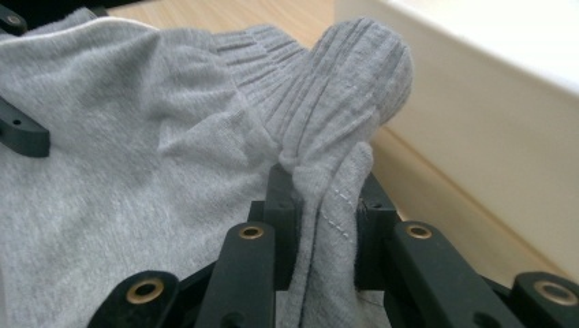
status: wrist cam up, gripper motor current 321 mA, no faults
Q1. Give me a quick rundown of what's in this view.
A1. A black gripper with brass-coloured rings is pinching a bunched ribbed edge of grey fabric. More of the fabric spreads out to the left, with other black hardware at the left edge. A wood-look surface and a cream-coloured wall or side panel are behind it.

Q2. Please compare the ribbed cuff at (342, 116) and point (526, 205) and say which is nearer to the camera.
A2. The ribbed cuff at (342, 116)

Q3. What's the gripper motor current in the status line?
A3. The gripper motor current is 321 mA.

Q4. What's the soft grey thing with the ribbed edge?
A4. A piece of grey knit fabric

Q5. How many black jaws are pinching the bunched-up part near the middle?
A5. Two black jaws are pinching it.

